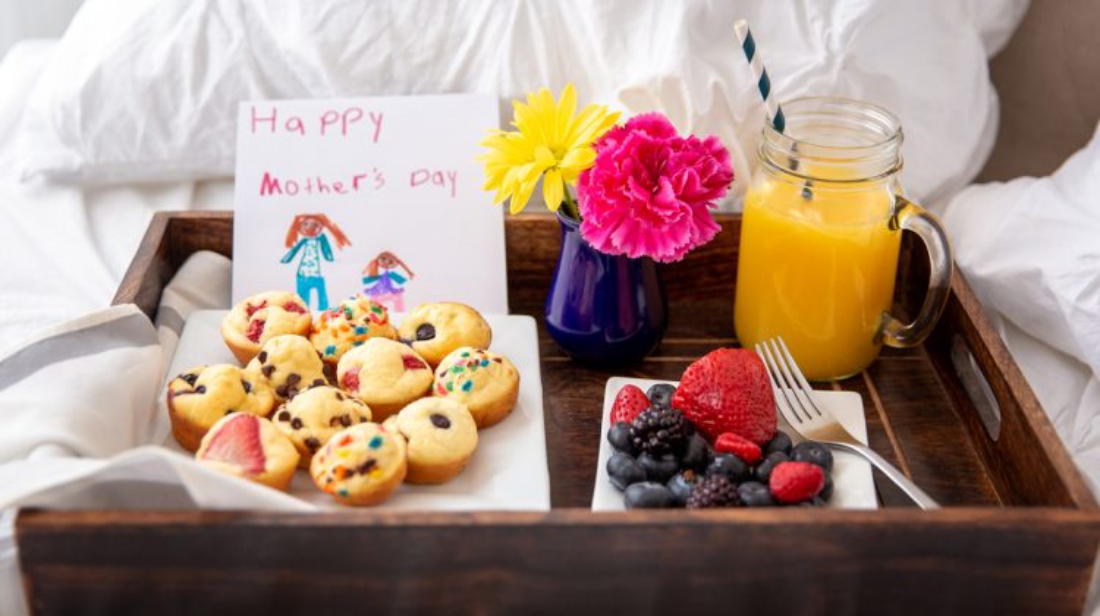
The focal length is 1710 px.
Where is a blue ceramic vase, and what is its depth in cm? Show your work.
Pixel: (605, 302)
Edges: (558, 214), (644, 357)
Size in pixels = √((644 − 558)² + (357 − 214)²) = 167 px
Actual size ≈ 8.1 cm
Distance from the camera = focal length × actual size ÷ size in pixels = 1710 × 8.1 ÷ 167 = 82.9 cm
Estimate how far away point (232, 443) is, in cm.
71.0
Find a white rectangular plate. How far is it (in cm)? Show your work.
Pixel: (495, 452)
Edges: (169, 376), (544, 452)
Size in pixels = √((544 − 169)² + (452 − 376)²) = 383 px
Actual size ≈ 17.0 cm
Distance from the camera = focal length × actual size ÷ size in pixels = 1710 × 17.0 ÷ 383 = 75.9 cm
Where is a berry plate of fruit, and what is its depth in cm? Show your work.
Pixel: (722, 443)
Edges: (602, 434), (869, 464)
Size in pixels = √((869 − 602)² + (464 − 434)²) = 269 px
Actual size ≈ 11.7 cm
Distance from the camera = focal length × actual size ÷ size in pixels = 1710 × 11.7 ÷ 269 = 74.4 cm
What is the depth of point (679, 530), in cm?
66.4
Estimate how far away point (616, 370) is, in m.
0.851
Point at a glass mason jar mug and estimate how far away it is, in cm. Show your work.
Pixel: (830, 239)
Edges: (830, 99), (830, 377)
Size in pixels = 377 − 99 = 278 px
Actual size ≈ 13.4 cm
Distance from the camera = focal length × actual size ÷ size in pixels = 1710 × 13.4 ÷ 278 = 82.4 cm
